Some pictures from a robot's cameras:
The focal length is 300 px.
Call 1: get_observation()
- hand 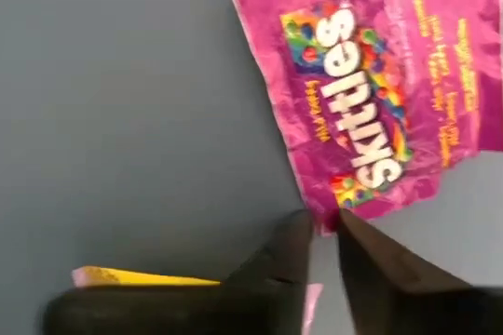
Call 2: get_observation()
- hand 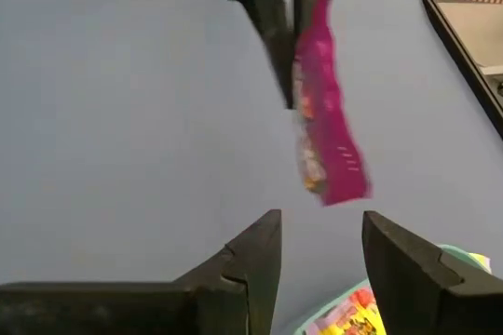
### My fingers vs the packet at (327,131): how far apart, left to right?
0.1 in to the right

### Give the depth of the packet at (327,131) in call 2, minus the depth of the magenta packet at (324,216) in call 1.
1.2 in

